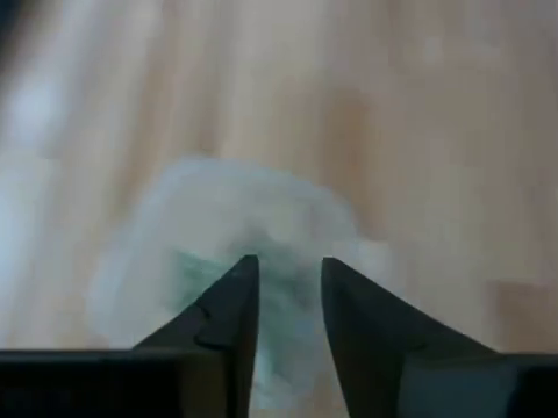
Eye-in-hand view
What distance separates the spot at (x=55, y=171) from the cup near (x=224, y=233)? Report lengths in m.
Best guess: 0.125 meters.
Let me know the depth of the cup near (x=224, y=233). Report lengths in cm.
Roughly 20.1 centimeters from the viewpoint.
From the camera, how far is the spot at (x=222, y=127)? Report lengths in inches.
About 9.4 inches.
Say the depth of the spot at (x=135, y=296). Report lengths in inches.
About 7.5 inches from the camera.
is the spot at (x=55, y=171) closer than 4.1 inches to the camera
no
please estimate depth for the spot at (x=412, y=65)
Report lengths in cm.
Somewhere near 24.6 centimeters.
